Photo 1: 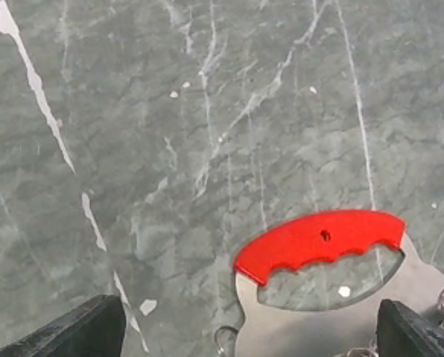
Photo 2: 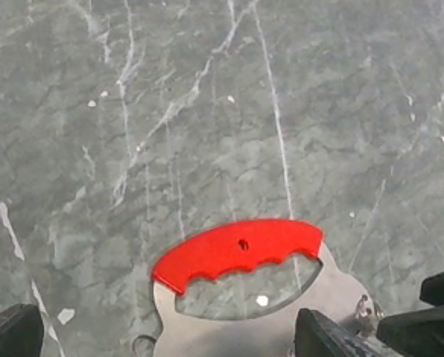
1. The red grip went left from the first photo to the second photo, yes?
yes
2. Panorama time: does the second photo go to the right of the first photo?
yes
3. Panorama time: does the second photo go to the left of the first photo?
no
